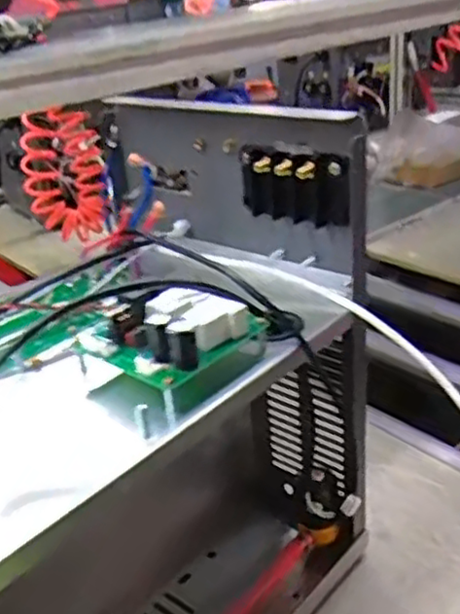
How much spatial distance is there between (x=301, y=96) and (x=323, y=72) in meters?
0.099

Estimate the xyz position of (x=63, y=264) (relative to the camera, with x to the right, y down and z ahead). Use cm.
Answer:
(-30.6, -7.8, 125.8)

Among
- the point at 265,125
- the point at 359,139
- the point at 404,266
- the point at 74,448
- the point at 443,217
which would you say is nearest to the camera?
the point at 74,448

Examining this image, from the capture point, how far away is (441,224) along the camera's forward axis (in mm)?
1297

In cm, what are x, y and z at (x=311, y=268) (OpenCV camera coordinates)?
(6.1, -2.9, 51.0)

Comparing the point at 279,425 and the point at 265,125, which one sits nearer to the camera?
the point at 265,125

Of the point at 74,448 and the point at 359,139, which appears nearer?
the point at 74,448

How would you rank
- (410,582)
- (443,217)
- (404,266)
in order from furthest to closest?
(443,217)
(404,266)
(410,582)

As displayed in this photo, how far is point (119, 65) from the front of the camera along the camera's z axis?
2.861 ft

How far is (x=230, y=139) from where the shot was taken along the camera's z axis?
52.0 cm

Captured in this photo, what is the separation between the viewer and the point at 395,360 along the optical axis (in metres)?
0.910

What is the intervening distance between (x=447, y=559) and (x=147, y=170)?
1.366 feet

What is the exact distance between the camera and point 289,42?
1.125m

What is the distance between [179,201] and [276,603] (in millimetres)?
348

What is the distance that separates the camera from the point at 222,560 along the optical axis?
60.1 centimetres

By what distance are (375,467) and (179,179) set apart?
1.176ft

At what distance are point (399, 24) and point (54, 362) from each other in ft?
3.190

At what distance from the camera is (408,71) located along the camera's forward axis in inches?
62.01

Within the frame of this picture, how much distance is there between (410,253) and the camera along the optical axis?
1.178m

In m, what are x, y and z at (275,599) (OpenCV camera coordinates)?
(0.038, 0.246, 0.556)

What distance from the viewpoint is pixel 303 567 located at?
57.2 cm

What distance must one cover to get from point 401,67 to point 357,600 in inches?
52.10

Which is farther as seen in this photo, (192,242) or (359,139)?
(192,242)
